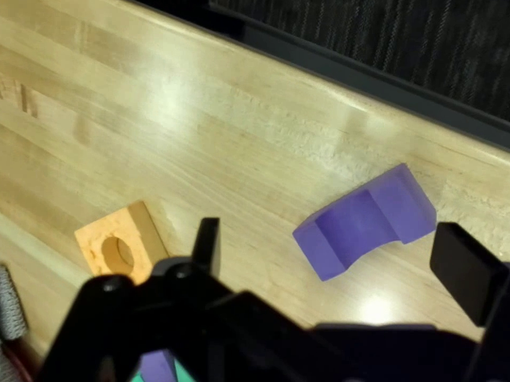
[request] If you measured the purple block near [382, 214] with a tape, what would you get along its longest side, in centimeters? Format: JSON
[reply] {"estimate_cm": 8.1}
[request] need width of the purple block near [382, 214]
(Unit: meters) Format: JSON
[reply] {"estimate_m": 0.038}
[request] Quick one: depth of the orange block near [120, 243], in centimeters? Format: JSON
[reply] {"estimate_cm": 37.2}
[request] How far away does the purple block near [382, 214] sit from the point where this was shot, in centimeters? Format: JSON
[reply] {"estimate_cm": 23.6}
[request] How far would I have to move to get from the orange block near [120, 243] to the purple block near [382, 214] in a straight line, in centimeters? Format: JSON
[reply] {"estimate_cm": 24.9}
